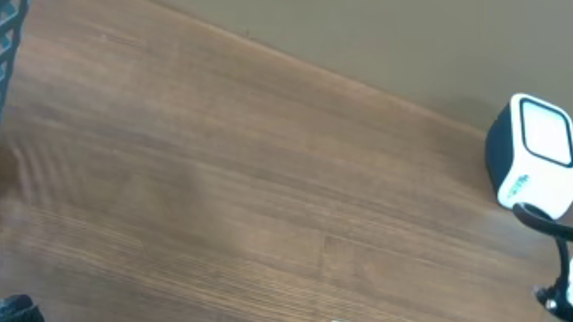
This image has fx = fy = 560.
point [373, 76] vs point [16, 67] farther	Point [373, 76]
point [40, 7] z distance from camera	591 millimetres
point [105, 274] or point [554, 209] in front	Point [105, 274]
spatial distance point [229, 165] to point [554, 209]	364 millimetres
sensor-to-point [503, 316] distance	473 millimetres
true distance point [373, 76] to point [105, 274]	429 millimetres
sensor-to-point [229, 165] distance	506 millimetres
